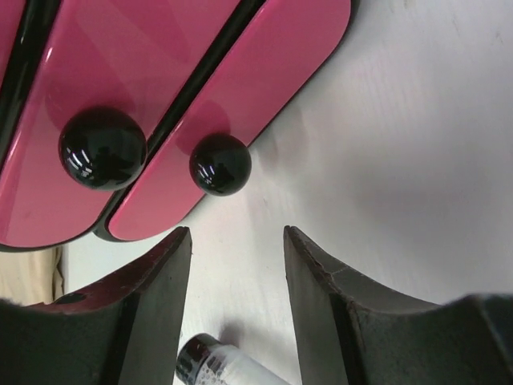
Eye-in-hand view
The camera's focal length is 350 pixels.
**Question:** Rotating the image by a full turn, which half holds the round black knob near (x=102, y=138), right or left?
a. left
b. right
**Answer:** a

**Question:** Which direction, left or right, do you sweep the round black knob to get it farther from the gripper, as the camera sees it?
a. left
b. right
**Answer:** a

